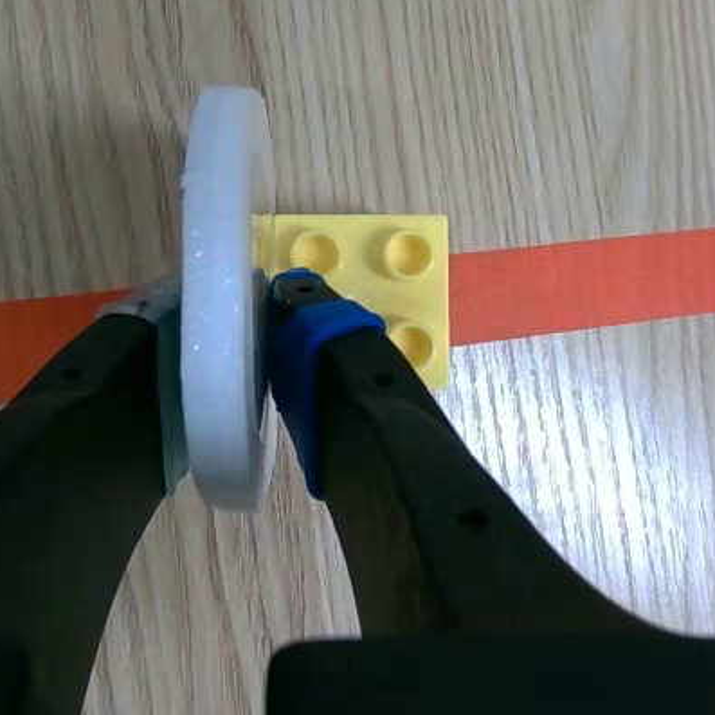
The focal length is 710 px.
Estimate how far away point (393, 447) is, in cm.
7.2
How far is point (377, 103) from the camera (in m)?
0.154
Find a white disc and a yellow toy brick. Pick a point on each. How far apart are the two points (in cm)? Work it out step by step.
White disc: at (226, 184), depth ≈ 8.1 cm
Yellow toy brick: at (386, 260), depth ≈ 13.0 cm
Gap across the image ≈ 2.4 cm
Depth gap = 13.0 − 8.1 = 4.9 cm
Distance = √(gap across the image² + depth gap²) = √(2.4² + 4.9²) = 5.5 cm
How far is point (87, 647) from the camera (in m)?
0.083
